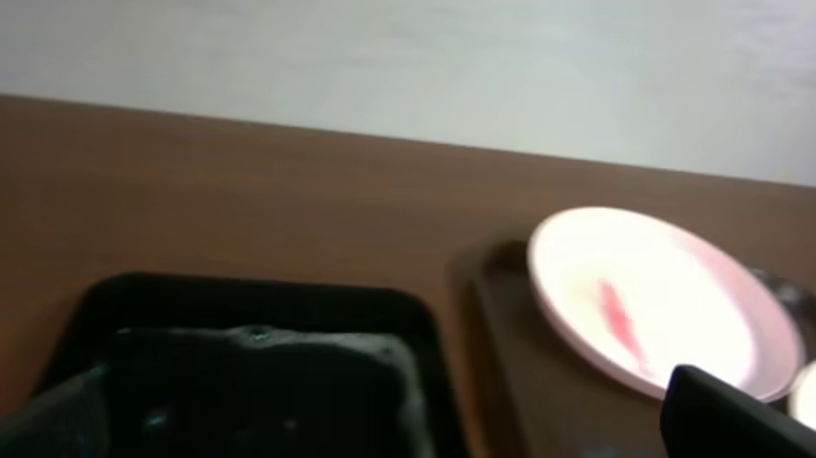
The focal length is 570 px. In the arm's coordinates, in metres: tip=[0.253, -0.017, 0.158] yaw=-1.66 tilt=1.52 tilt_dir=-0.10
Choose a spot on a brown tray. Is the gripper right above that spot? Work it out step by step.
Brown tray: pixel (594, 453)
Where the gripper would land: below the image
Gap right in the image ~ 0.144 m
Gap up in the image ~ 0.134 m
Image right, in the arm's axes = (cos(yaw), sin(yaw)) = (cos(-1.66), sin(-1.66)) = (-0.089, -0.996)
Image up, in the arm's axes = (-sin(yaw), cos(yaw)) = (0.996, -0.089)
Move = gap right * image right + gap up * image up = 0.144 * (-0.089, -0.996) + 0.134 * (0.996, -0.089) = (0.121, -0.155) m
New position = tip + move = (0.253, -0.017) + (0.121, -0.155) = (0.374, -0.172) m
Distance to move = sqrt(0.121**2 + (-0.155)**2) = 0.197 m
Lined up (within 0.02 m)? 0.197 >= 0.02, so no
